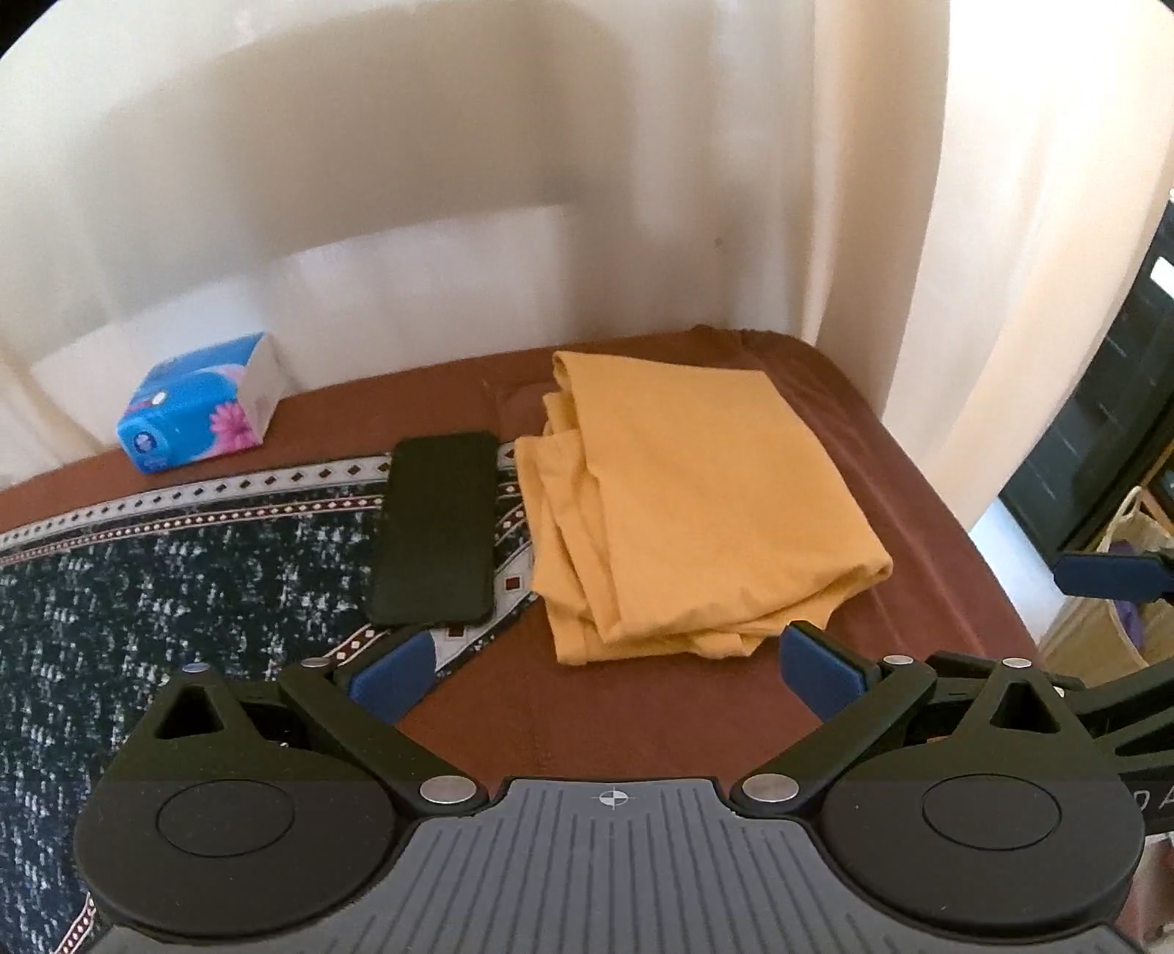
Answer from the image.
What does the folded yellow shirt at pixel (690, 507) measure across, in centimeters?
18.8 centimeters
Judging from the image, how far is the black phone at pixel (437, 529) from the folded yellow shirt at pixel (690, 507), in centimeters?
14.4 centimeters
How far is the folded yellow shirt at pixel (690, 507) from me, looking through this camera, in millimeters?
295 millimeters
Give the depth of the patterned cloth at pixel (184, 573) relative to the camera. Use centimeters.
27.7 centimeters
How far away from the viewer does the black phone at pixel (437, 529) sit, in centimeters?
30.8 centimeters
